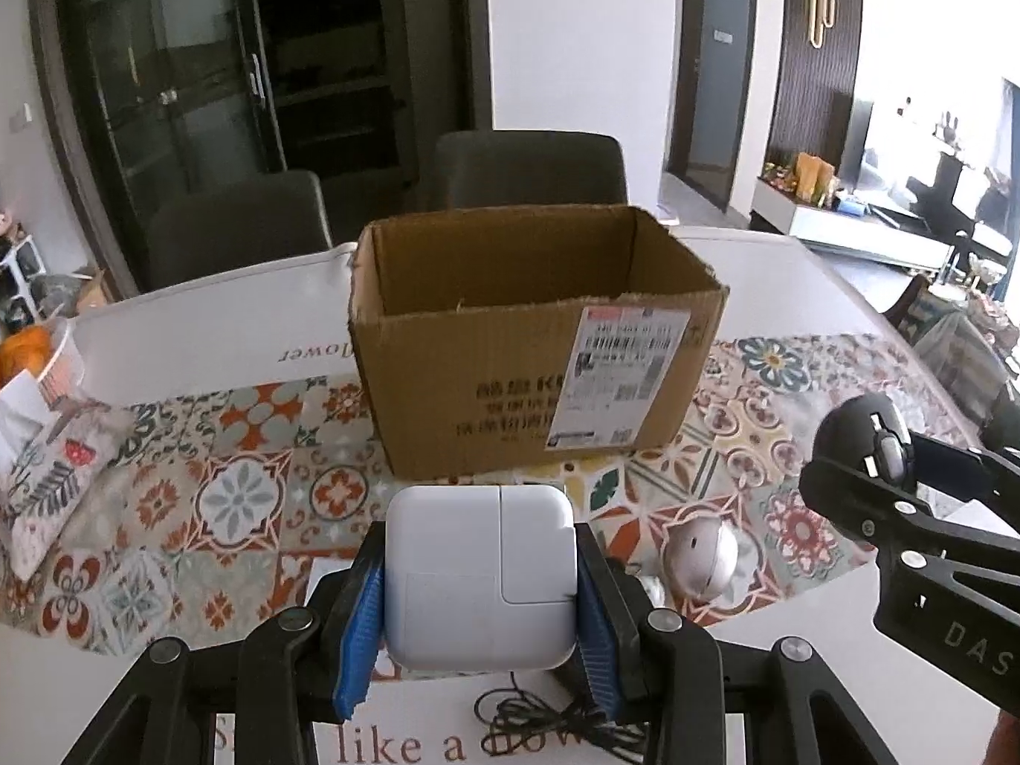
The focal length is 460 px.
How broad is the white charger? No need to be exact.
42 millimetres
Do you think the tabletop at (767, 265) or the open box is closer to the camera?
the open box
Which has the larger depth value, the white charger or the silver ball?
the silver ball
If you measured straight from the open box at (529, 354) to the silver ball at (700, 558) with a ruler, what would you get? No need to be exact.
176 millimetres
